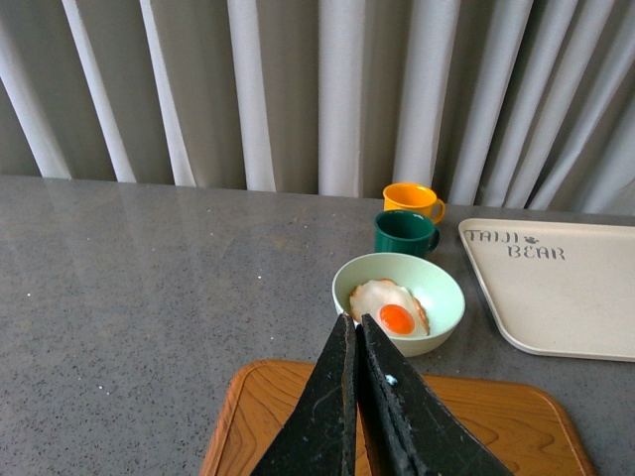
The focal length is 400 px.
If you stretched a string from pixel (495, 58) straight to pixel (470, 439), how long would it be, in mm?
585 mm

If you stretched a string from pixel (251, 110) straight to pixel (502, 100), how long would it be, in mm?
369 mm

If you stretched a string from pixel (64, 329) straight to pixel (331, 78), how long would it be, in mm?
467 mm

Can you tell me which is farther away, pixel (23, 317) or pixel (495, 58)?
Pixel (495, 58)

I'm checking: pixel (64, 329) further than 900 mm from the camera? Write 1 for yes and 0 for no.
0

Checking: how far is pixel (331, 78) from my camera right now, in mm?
575 mm

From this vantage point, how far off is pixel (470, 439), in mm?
61 mm

